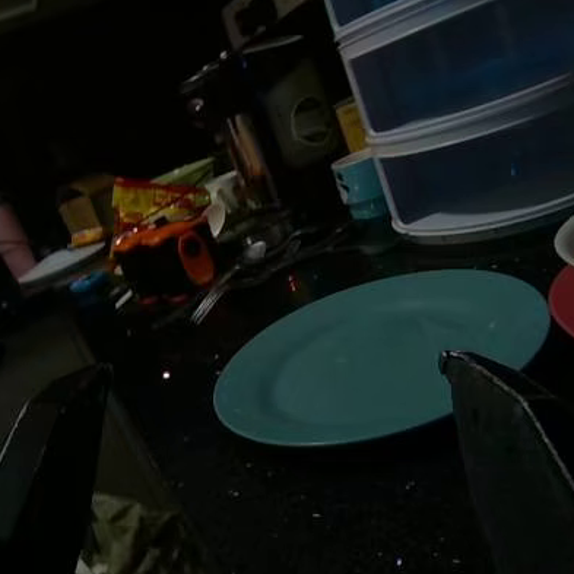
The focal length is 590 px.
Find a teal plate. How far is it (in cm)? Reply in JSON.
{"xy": [342, 371], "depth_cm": 39.7}
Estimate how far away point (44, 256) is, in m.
1.540
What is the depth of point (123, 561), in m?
0.985
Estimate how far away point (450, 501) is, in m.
0.250
